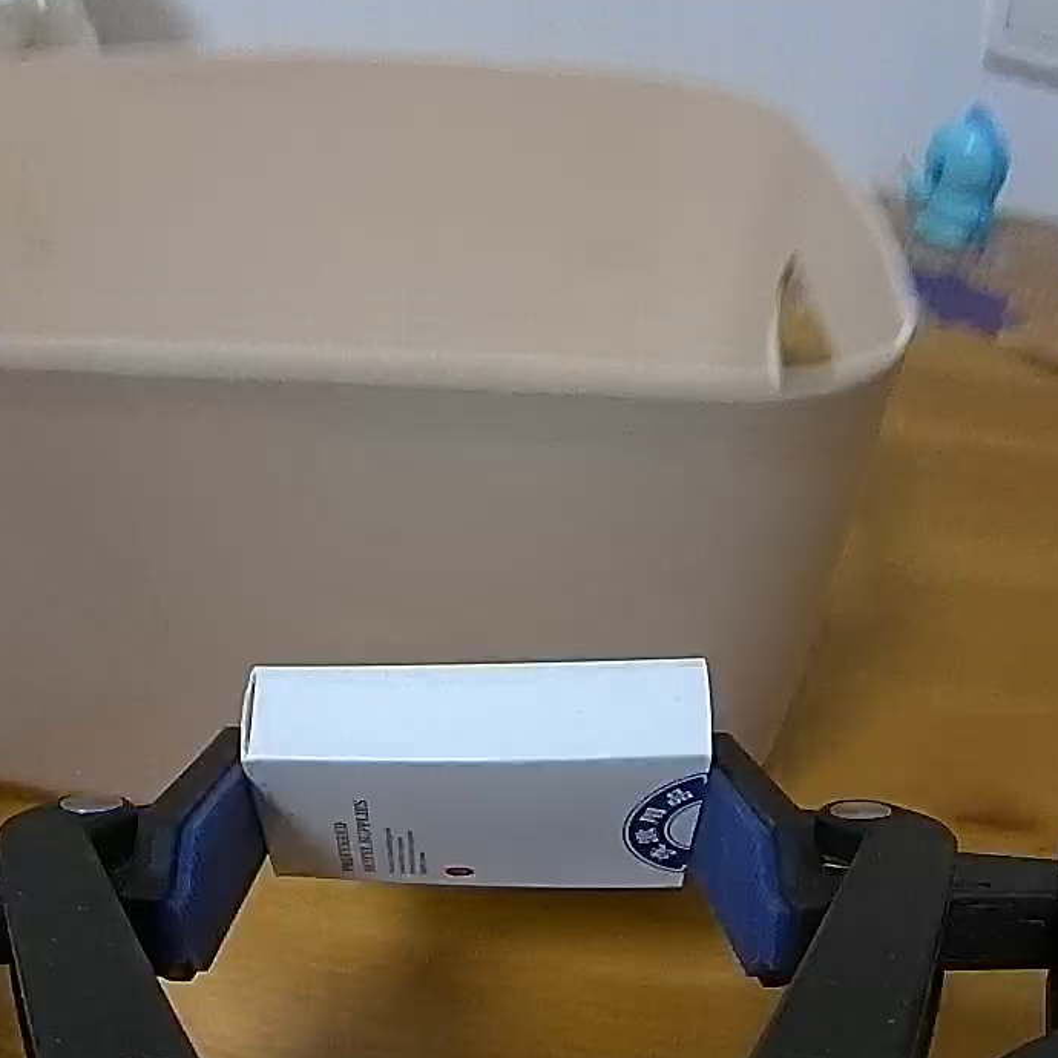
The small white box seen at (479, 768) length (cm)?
It's 5.1 centimetres long.
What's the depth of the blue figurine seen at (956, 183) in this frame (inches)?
It's roughly 20.9 inches from the lens.
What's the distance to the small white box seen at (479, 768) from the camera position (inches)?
Maybe 4.8 inches.
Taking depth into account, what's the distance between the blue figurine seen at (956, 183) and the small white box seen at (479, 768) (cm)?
51.0 centimetres or so.
